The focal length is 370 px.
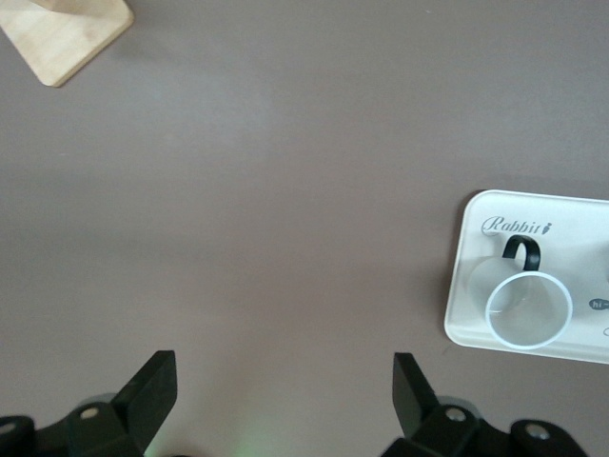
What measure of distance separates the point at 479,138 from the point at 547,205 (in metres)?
0.126

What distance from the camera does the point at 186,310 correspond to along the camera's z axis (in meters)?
0.563

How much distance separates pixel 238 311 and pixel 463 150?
1.272 ft

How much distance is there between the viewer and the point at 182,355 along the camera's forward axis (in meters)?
0.579

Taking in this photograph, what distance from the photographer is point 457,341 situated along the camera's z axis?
1.693 ft

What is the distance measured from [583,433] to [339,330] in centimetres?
38.9

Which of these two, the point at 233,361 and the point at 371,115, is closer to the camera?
the point at 371,115

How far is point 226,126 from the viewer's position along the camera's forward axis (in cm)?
49.9

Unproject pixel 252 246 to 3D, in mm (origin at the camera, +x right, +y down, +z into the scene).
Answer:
(-79, 20, 530)

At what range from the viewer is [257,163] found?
50.5 centimetres

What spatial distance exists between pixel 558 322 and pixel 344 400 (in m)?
0.314

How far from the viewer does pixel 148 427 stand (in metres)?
0.127

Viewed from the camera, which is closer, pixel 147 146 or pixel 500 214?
pixel 500 214

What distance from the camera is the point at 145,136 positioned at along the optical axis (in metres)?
0.513

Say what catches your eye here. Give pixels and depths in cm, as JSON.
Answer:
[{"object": "tray", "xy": [466, 286], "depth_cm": 50.7}, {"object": "cup", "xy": [529, 307], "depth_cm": 48.6}]

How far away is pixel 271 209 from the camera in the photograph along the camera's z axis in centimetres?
51.7

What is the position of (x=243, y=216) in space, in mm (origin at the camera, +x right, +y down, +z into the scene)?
(-91, -22, 523)

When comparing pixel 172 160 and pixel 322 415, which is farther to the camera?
pixel 322 415
